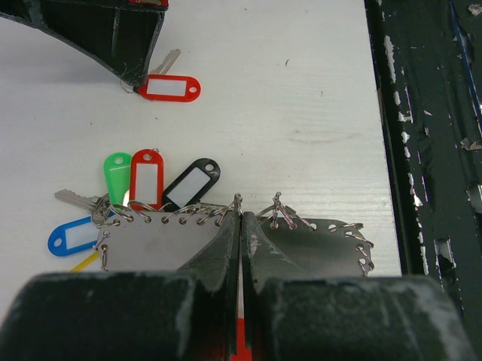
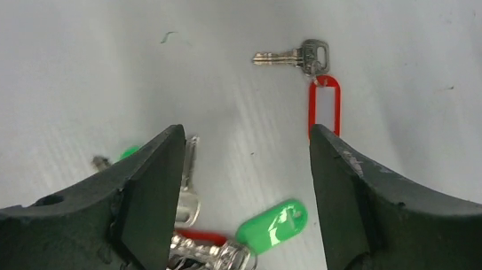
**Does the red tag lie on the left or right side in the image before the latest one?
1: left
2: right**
1

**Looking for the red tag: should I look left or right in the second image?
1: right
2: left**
1

